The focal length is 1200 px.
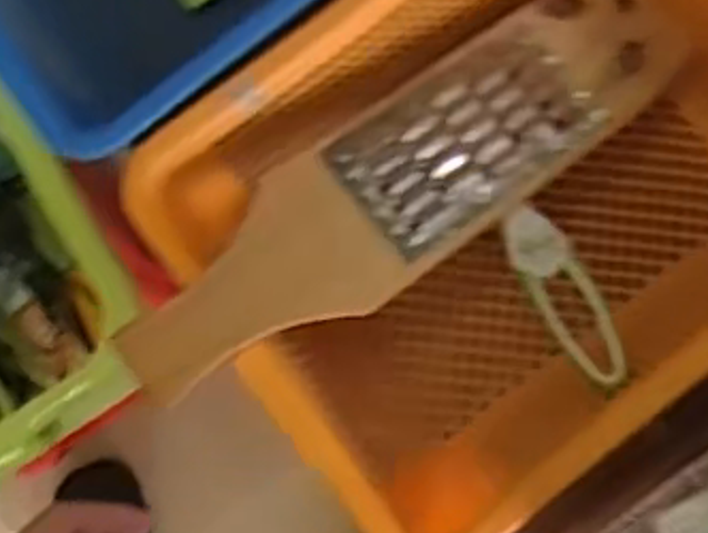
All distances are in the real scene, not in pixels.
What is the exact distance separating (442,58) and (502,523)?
0.28 m

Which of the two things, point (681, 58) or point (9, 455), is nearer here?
point (681, 58)

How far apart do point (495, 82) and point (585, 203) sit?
139 millimetres

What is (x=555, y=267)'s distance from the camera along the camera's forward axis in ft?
2.20

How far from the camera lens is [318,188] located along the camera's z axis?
2.190 feet

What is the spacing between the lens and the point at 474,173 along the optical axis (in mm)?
678

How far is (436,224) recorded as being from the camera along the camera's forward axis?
2.198 feet

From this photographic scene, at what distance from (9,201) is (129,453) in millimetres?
479

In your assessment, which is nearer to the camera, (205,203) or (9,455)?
(205,203)

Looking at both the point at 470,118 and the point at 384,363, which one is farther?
the point at 384,363

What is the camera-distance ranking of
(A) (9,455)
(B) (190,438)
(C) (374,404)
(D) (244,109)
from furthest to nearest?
(B) (190,438) > (A) (9,455) > (C) (374,404) > (D) (244,109)

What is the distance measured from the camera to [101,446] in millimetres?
1547

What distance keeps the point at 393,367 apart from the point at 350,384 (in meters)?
0.03

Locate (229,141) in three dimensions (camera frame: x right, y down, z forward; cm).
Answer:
(-7.2, -7.2, 69.3)

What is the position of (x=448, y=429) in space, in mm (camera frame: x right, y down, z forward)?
(60, 102, 754)

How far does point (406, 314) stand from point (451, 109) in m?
0.14

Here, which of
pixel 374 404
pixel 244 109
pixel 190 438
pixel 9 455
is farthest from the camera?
pixel 190 438

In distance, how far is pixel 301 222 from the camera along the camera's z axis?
0.66 meters

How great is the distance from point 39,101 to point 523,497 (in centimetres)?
35.3

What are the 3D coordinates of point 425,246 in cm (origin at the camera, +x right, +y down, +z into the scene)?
(4.0, -1.1, 67.0)

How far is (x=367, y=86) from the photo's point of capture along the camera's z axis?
28.74 inches

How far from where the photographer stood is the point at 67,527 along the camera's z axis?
54.8 centimetres

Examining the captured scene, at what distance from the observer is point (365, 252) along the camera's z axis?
66.6 centimetres
